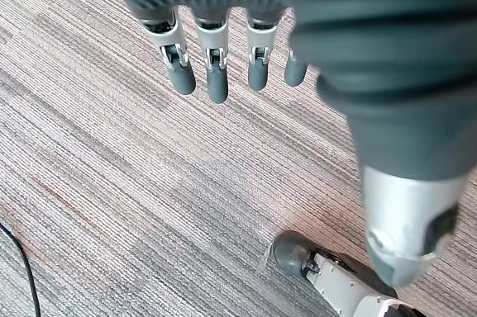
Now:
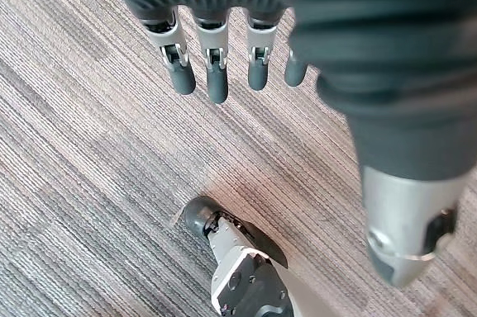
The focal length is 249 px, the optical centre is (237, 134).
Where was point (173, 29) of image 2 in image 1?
on the gripper
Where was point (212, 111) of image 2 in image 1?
[278, 139]
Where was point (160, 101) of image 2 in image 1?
[225, 138]
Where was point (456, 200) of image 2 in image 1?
on the gripper
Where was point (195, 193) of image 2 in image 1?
[278, 228]
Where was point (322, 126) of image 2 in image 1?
hidden
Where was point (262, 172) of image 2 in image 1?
[344, 196]
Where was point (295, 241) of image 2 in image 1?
hidden
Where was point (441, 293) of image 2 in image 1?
out of view
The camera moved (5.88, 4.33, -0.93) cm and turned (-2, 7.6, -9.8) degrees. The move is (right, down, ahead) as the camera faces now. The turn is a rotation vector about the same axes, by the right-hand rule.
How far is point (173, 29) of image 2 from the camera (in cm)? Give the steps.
Same point in image 1: it moves with the camera, so can't triangulate
Estimated depth ≈ 12.1 cm
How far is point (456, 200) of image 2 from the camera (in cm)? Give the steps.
Same point in image 1: it moves with the camera, so can't triangulate
Estimated depth ≈ 6.1 cm
